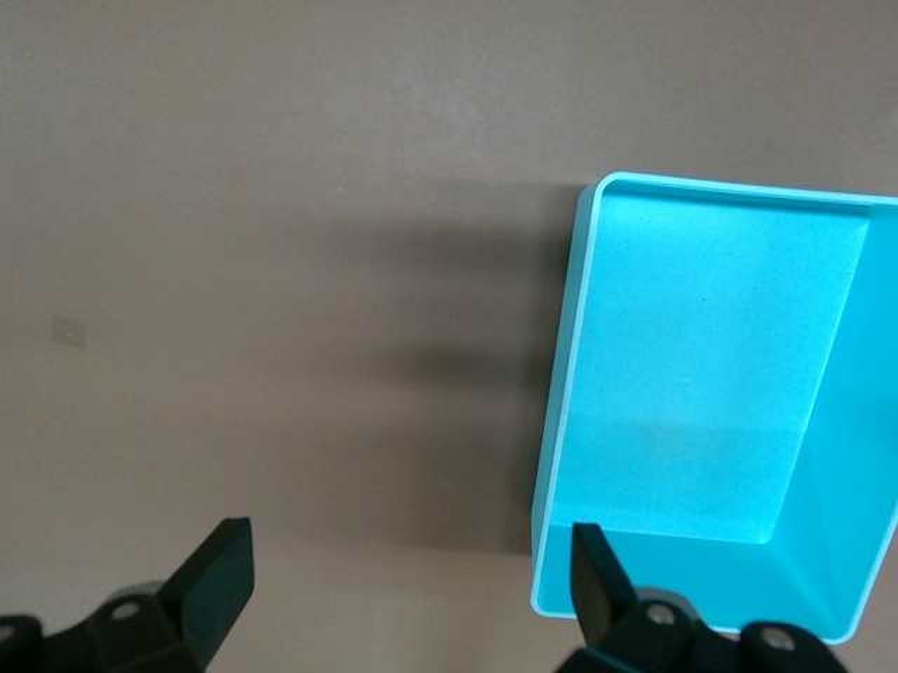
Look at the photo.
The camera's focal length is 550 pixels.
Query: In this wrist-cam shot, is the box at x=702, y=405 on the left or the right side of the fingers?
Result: I'm going with right.
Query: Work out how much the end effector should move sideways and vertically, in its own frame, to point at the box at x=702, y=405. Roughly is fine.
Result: Move 22 centimetres right and 3 centimetres down.
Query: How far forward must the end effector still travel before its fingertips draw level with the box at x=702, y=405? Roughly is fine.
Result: Roughly 29 centimetres.
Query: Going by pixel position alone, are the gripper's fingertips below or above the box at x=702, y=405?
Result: The gripper's fingertips appear below the box at x=702, y=405 in the frame.
